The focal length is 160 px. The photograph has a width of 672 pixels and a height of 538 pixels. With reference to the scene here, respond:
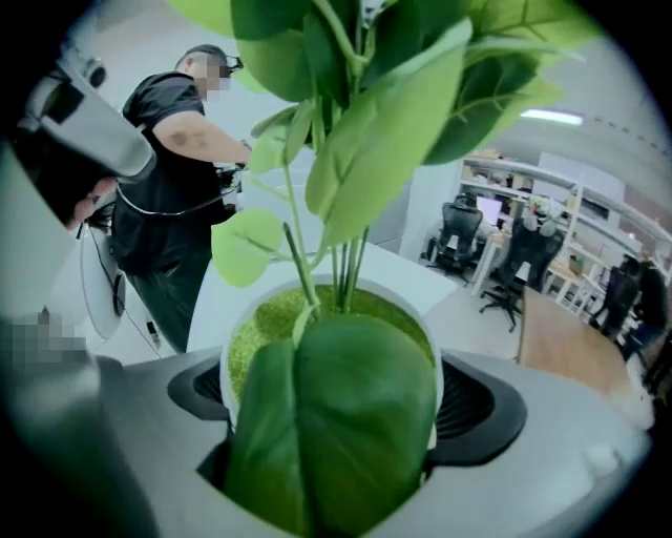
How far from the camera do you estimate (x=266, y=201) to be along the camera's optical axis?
371 mm

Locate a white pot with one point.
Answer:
[249,314]

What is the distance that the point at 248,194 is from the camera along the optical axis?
1.124ft

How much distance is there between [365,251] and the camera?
55.8 cm

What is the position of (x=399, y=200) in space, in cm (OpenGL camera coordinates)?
(39.1, 43.2, -92.1)

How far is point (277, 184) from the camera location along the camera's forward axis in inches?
14.46

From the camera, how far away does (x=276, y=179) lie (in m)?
0.359

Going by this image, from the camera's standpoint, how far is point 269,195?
1.216 ft

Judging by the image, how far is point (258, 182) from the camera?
33.5 cm

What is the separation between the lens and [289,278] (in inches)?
14.75
